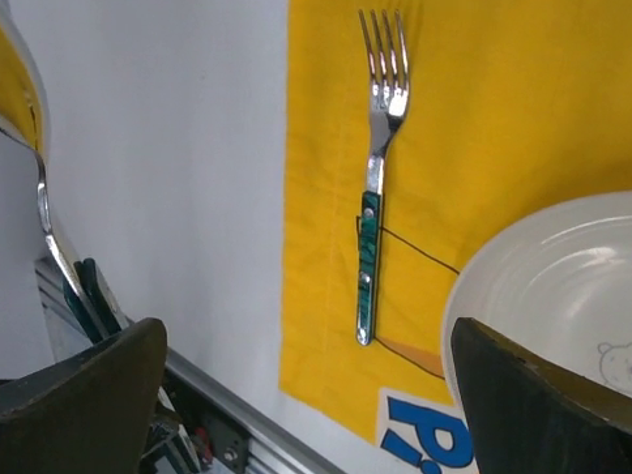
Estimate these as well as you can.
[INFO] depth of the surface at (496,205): 26.6 centimetres
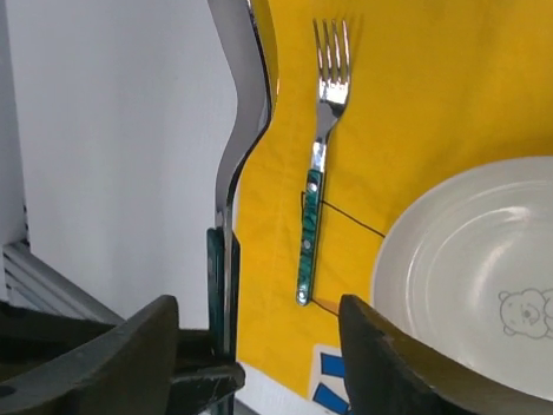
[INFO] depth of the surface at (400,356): 9.2 centimetres
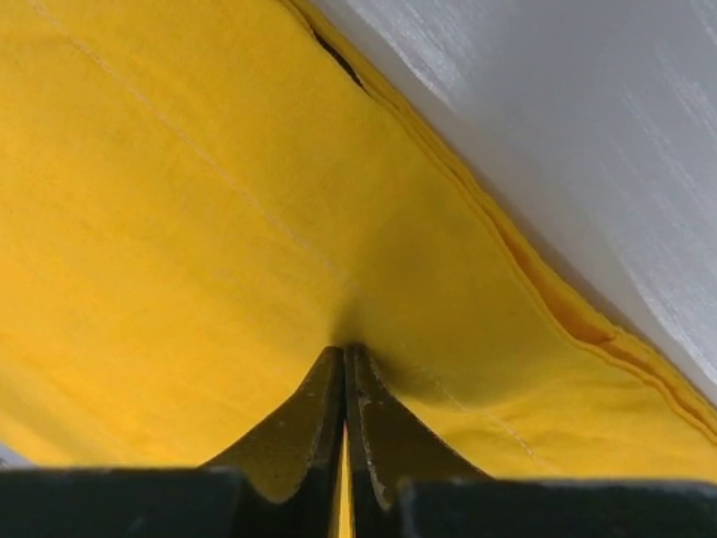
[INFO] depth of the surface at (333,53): 8.5 centimetres
